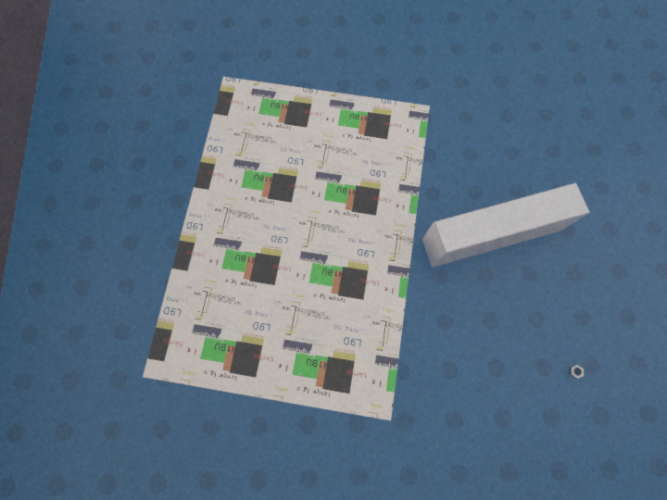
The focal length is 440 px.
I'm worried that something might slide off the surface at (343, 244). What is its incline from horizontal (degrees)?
0
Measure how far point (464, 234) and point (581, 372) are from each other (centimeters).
15.3
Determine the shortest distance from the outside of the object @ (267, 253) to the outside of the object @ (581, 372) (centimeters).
14.2
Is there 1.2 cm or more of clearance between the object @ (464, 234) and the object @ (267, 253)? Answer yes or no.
No
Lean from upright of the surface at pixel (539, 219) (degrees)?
89
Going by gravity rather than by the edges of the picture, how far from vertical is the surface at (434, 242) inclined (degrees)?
0
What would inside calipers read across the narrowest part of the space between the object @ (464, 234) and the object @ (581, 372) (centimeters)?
11.2
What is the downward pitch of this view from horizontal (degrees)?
75
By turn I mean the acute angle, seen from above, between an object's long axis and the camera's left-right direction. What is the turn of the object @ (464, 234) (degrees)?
16
